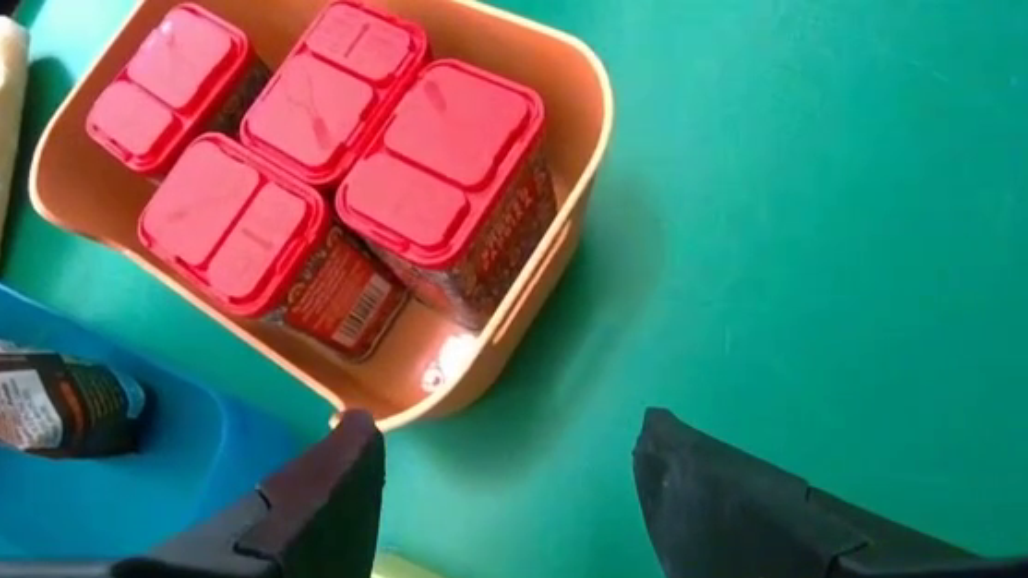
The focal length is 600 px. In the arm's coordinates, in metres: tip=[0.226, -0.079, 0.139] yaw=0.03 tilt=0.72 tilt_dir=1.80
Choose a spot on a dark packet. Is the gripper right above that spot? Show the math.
Dark packet: at (15, 399)
Where the gripper would land: (538, 504)
Error right in the image ≈ -0.201 m
Error up in the image ≈ 0.038 m
Image right, in the arm's axes = (cos(yaw), sin(yaw)) = (cos(0.03), sin(0.03)) = (1.000, 0.030)
Image up, in the arm's axes = (-sin(yaw), cos(yaw)) = (-0.030, 1.000)
Move = error right × image right + error up × image up = -0.201 × (1.000, 0.030) + 0.038 × (-0.030, 1.000) = (-0.202, 0.032) m
Goal = tip + move = (0.226, -0.079) + (-0.202, 0.032) = (0.024, -0.047) m
Length of the move = √((-0.202)² + 0.032²) = 0.205 m
Lined up (within 0.02 m)? 0.205 ≥ 0.02, so no
